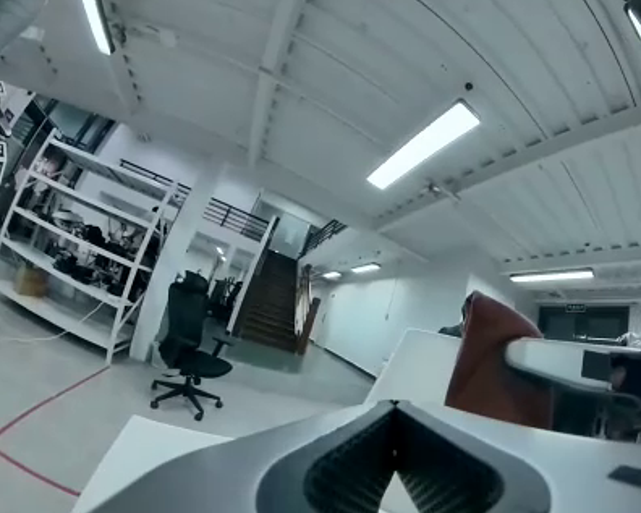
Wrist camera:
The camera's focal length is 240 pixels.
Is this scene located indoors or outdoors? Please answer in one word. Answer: Indoors
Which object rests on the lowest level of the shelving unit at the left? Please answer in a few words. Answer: A cardboard box
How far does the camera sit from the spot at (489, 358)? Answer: 0.15 meters
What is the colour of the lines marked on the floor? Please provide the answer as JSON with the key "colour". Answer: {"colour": "red"}
